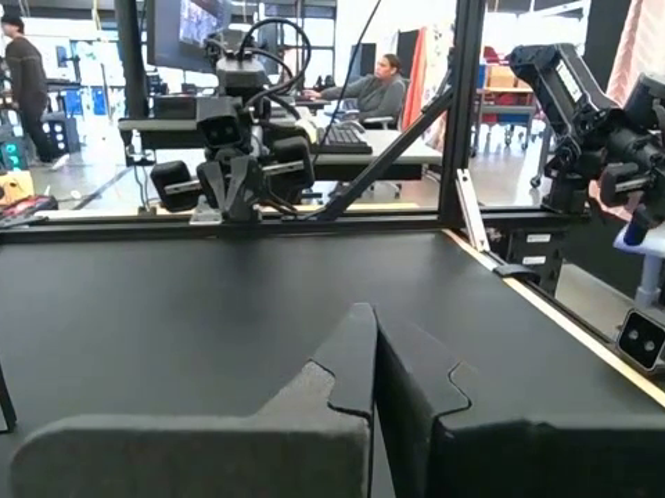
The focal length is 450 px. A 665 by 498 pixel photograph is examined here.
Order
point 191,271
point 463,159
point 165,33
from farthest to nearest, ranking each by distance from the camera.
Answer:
point 165,33 → point 463,159 → point 191,271

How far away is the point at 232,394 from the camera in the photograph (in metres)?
0.362

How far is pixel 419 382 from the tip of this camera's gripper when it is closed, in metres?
0.042

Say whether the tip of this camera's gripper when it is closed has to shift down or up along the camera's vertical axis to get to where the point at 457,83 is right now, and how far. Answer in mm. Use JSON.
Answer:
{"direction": "up", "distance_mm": 280}

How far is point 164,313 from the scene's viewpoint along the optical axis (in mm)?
486

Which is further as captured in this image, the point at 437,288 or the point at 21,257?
the point at 21,257

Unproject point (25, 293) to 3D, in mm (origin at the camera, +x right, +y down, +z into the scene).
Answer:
(-361, 53, 519)

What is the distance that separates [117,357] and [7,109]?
4.342m

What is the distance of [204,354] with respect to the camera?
414mm

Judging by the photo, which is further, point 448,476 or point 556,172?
point 556,172

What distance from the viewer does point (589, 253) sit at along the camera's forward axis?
251.5 cm

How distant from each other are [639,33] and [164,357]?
2.316 metres

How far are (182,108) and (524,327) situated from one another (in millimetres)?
893

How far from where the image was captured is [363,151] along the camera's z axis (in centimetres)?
109.2

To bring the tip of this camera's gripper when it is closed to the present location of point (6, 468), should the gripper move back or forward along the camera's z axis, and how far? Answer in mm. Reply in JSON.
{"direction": "forward", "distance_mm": 178}

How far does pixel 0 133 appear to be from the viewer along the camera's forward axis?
11.985ft

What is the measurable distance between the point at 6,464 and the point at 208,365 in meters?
0.155

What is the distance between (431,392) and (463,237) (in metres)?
0.707

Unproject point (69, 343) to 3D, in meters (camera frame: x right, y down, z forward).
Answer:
(-0.253, 0.091, 0.426)

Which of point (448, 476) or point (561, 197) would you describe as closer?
point (448, 476)

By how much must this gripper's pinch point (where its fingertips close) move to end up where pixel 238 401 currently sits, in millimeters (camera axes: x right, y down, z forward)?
(-84, 102, 246)

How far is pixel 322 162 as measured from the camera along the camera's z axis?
104.9 cm

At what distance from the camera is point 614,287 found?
2355mm

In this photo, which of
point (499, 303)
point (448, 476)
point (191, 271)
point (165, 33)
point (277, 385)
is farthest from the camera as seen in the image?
point (165, 33)

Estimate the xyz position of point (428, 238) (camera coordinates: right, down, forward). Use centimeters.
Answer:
(15.8, -1.7, 74.2)

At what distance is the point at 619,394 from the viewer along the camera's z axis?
14.77 inches

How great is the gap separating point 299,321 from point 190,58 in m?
0.851
